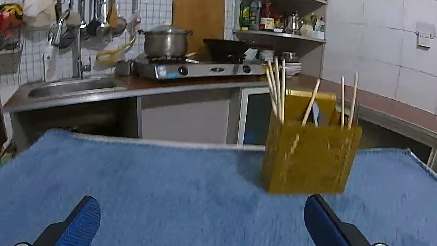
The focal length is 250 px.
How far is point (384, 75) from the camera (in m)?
1.349
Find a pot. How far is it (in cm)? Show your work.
Pixel: (165, 42)
Opposite edges: (144, 40), (187, 40)
Apparent size = 187 - 144 = 43 px
True size ~ 22.8 cm
Depth = focal length * true size / apparent size = 250 * 22.8 / 43 = 132.6 cm
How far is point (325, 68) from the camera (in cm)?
177.5
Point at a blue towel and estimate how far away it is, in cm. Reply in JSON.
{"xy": [160, 194], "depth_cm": 38.7}
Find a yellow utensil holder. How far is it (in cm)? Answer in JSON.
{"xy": [309, 158], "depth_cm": 37.3}
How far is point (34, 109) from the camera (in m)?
0.906
